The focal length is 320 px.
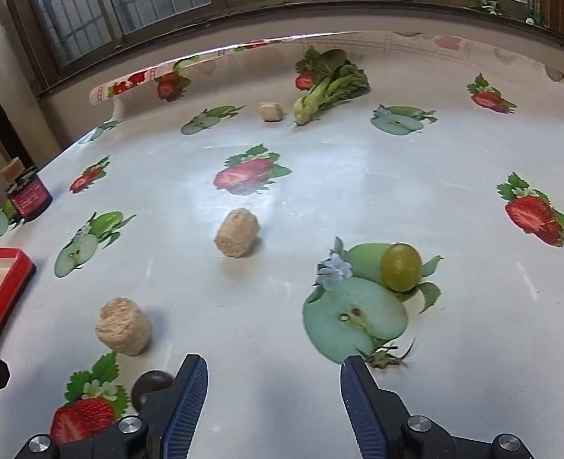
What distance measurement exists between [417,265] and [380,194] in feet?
0.304

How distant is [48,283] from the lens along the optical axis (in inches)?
9.86

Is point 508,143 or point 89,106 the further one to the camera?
point 89,106

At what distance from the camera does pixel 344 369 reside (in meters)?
0.111

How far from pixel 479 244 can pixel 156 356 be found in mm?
227

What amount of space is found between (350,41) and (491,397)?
0.467 meters

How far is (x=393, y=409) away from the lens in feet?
0.257

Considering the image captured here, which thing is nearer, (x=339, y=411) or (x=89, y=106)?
(x=339, y=411)

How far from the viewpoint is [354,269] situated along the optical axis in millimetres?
200

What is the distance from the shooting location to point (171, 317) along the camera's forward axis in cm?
19.6

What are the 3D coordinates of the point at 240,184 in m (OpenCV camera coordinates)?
(-0.038, -0.042, 0.294)

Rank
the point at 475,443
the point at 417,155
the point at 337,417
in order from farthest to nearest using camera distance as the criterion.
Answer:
1. the point at 417,155
2. the point at 337,417
3. the point at 475,443

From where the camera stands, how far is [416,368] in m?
0.145

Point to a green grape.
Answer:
(401, 259)

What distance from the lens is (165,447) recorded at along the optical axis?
0.062 meters

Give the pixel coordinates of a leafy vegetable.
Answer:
(329, 86)

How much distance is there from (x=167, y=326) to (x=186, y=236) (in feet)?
0.277

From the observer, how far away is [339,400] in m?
0.140

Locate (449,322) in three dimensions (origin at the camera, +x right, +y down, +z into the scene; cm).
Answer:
(9.6, 4.9, 16.0)
